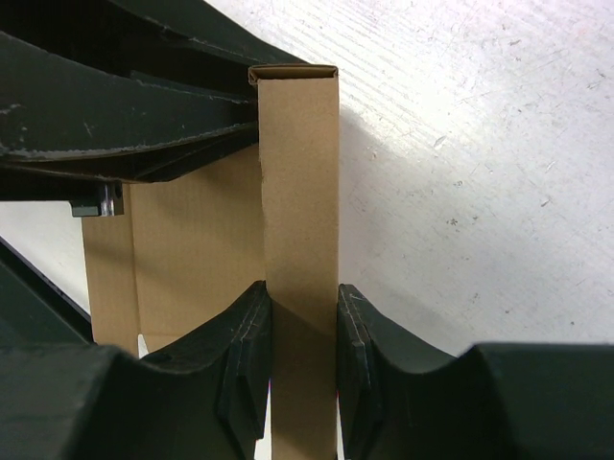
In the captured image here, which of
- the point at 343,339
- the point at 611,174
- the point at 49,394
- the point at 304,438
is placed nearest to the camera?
the point at 49,394

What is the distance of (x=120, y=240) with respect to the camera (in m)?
0.20

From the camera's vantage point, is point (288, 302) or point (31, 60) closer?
point (31, 60)

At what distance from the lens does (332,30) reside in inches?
7.13

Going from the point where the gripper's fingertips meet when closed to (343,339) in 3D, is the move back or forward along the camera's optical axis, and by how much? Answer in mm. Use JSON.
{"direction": "back", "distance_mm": 45}

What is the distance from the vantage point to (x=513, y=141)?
0.17 m

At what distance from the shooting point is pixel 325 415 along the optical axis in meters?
0.13

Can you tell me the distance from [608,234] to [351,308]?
0.13 m

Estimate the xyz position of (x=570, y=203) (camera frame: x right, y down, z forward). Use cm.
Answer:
(11.8, -1.1, 16.6)

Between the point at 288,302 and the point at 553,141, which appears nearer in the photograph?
the point at 288,302

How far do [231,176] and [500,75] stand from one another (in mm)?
133

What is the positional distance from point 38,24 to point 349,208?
141 mm

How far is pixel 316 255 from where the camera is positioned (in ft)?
0.39

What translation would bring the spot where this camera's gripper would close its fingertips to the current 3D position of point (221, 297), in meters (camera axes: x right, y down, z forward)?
(-0.043, 0.019, 0.056)

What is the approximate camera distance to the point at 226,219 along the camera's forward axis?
0.20 meters

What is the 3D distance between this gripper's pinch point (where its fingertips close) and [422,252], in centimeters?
7.2

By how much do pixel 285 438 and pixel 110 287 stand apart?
134 mm

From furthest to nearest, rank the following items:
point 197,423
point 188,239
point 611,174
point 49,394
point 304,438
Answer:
point 188,239 > point 611,174 > point 304,438 > point 197,423 > point 49,394

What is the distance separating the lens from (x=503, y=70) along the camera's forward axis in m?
0.17

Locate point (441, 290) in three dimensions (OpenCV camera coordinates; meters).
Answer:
(0.068, 0.031, 0.188)

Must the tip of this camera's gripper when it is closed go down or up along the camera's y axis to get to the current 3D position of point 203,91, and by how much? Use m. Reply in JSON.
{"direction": "up", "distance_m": 0.063}

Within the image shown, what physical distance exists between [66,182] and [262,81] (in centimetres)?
7.4

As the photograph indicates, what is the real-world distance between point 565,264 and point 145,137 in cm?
18.1

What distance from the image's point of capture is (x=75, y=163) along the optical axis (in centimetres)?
10.2

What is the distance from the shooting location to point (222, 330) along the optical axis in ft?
0.30

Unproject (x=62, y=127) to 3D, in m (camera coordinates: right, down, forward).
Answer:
(-0.049, -0.020, 0.075)

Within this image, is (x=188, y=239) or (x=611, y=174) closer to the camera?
(x=611, y=174)
